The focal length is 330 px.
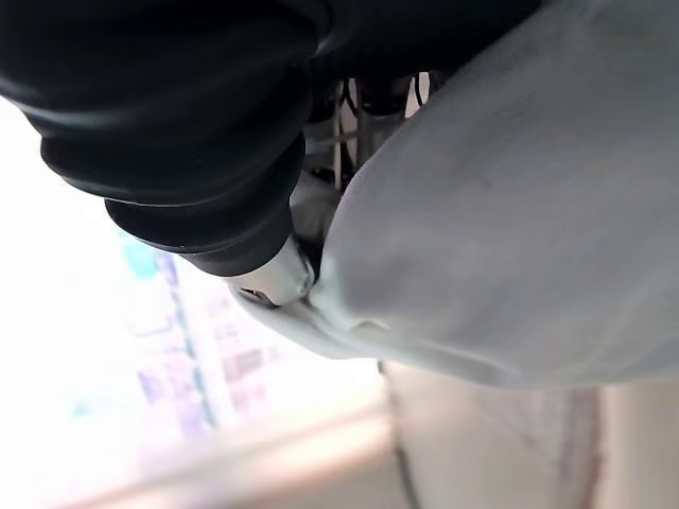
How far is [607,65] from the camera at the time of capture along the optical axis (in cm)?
7.3

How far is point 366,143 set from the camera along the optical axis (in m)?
0.12

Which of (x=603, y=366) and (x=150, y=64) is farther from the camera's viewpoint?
(x=603, y=366)

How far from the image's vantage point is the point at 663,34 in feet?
0.22

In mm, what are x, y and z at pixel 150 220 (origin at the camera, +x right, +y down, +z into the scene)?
(-35, -10, 66)

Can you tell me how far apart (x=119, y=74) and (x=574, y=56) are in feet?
0.29

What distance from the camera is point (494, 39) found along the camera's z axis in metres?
0.07

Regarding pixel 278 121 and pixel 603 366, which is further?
pixel 603 366

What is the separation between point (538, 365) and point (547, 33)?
0.08 metres

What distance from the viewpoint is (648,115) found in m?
0.08

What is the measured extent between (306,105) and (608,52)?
6.6 cm

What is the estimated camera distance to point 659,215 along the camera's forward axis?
0.281ft

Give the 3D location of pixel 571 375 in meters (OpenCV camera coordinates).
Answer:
(0.071, 0.031, 0.097)

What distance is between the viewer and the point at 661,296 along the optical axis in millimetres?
96

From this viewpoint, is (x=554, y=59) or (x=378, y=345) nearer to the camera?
(x=554, y=59)

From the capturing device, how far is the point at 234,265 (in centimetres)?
7.5

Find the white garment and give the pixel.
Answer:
(509, 233)

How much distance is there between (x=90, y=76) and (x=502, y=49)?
7.4cm
